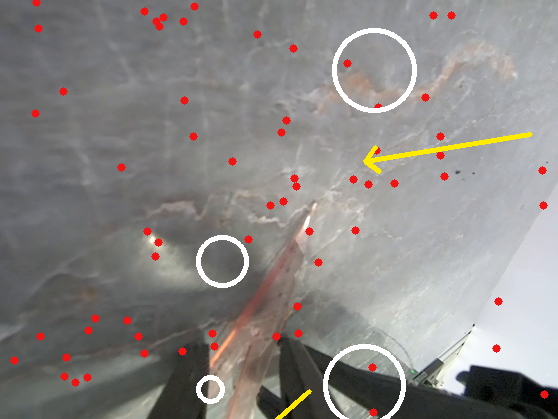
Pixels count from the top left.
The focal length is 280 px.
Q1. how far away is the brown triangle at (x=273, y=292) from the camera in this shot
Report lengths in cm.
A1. around 11.1 cm

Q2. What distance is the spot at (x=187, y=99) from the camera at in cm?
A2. around 5.8 cm

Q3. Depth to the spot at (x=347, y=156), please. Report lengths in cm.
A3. around 10.7 cm

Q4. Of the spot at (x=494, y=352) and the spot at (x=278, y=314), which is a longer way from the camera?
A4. the spot at (x=494, y=352)

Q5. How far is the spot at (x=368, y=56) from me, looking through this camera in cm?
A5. around 9.2 cm

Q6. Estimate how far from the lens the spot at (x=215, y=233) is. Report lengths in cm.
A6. around 7.9 cm

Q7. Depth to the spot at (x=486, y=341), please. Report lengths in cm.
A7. around 65.8 cm

